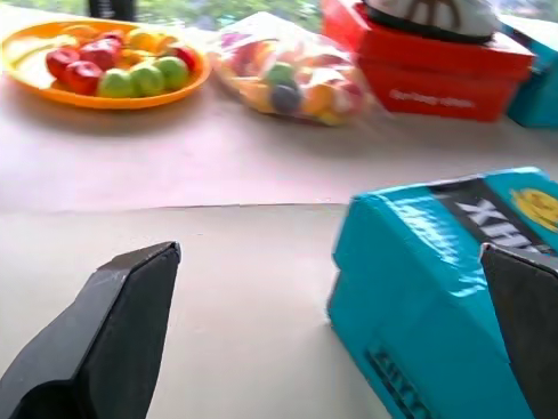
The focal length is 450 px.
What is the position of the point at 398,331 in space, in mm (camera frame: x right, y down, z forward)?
(48, 49, 175)

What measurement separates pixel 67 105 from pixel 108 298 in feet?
1.107

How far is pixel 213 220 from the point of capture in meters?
0.281

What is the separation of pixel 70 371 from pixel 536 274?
76mm

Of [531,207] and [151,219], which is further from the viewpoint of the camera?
[151,219]

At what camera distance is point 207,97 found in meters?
0.413

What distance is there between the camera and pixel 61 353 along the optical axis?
0.200 ft

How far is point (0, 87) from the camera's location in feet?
1.219

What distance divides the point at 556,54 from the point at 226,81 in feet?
1.106

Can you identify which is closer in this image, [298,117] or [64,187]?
[64,187]

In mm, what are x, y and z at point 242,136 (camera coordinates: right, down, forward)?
(-29, -59, 374)

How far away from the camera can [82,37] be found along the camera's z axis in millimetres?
434

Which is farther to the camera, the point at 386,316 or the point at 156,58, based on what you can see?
the point at 156,58

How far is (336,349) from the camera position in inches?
8.45

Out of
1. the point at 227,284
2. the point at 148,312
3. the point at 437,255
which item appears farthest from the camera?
the point at 227,284

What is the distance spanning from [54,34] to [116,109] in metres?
0.132

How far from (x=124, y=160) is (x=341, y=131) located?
0.613 feet

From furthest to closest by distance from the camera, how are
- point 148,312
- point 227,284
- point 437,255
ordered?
point 227,284 → point 437,255 → point 148,312

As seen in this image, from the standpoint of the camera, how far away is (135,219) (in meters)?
0.271

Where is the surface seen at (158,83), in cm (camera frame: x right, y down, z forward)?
(-9.9, -10.3, 37.8)

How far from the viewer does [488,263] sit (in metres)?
0.100

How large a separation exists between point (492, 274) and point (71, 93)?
34.8 cm

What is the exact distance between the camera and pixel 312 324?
22.5 centimetres
